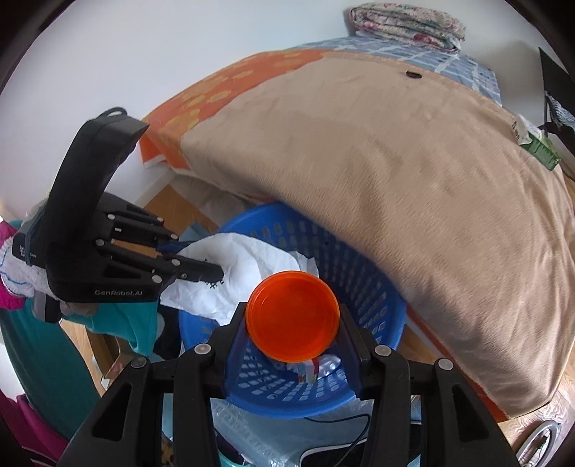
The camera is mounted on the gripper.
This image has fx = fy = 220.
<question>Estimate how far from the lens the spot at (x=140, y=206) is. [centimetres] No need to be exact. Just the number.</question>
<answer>78</answer>
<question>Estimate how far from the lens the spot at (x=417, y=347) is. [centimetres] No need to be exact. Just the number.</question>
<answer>37</answer>
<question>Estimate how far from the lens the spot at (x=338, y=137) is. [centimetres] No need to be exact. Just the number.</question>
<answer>24</answer>
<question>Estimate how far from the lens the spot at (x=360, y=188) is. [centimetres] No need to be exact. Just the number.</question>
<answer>20</answer>
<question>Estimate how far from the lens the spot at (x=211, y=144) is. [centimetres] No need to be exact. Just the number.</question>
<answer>29</answer>
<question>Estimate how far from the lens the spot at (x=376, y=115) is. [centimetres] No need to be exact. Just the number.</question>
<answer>25</answer>
